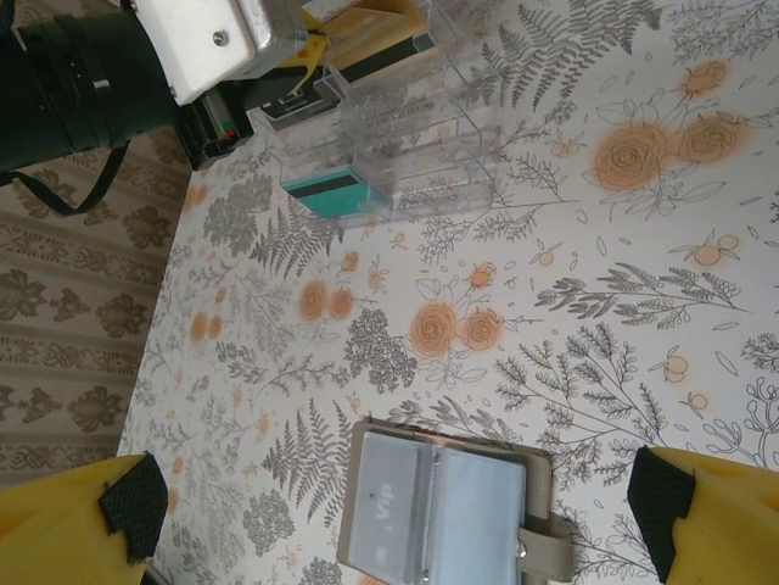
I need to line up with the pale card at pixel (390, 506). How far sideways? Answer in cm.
Left 0.2 centimetres
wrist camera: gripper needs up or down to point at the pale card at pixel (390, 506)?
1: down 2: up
1
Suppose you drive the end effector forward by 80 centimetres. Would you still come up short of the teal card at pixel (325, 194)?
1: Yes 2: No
2
